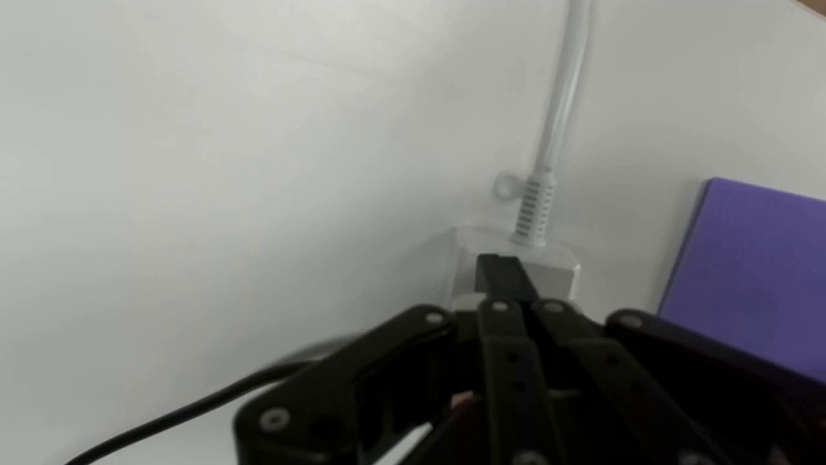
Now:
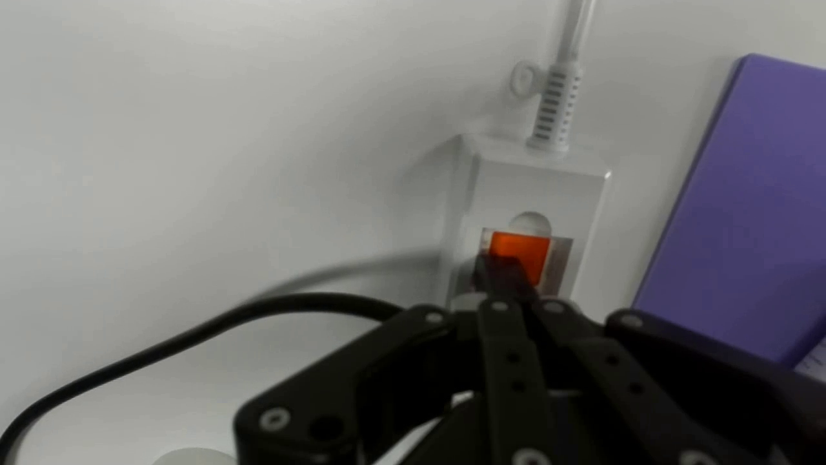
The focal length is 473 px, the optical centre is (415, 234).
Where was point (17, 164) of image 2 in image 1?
[81, 236]
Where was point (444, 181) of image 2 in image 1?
[438, 267]
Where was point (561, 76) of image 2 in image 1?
[536, 185]
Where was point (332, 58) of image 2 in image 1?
[347, 162]
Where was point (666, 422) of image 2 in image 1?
on the gripper
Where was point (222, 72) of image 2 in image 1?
[257, 170]
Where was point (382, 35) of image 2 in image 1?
[389, 146]
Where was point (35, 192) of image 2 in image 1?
[91, 260]
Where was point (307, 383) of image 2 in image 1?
on the gripper
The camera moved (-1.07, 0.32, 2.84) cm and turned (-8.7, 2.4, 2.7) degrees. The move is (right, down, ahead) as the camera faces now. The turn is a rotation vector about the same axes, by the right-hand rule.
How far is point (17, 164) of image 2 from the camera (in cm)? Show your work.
Match in image 1: (81, 236)
Lens distortion: small
Corrected for the turn = (81, 236) rotated by (8.7, -2.4, -2.7) degrees = (46, 180)
Disparity in x = 46 − 17 = 29 px
Pixels from centre = 46 − 415 = -369 px
Depth = (focal length × move right − pixels from centre × move ahead) ÷ disparity = (473 × (-1.07) − (-369) × 2.84) ÷ 29 = (-506.11 − (-1047.96)) ÷ 29 = 541.85 ÷ 29 = 18.7 cm
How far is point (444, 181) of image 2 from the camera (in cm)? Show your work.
Match in image 1: (438, 267)
Lens distortion: small
Corrected for the turn = (438, 267) rotated by (8.7, -2.4, -2.7) degrees = (418, 194)
Disparity in x = 418 − 444 = -26 px
Pixels from centre = 418 − 415 = 3 px
Depth = (focal length × move right − pixels from centre × move ahead) ÷ disparity = (473 × (-1.07) − 3 × 2.84) ÷ (-26) = (-506.11 − 8.52) ÷ (-26) = -514.63 ÷ (-26) = 19.8 cm
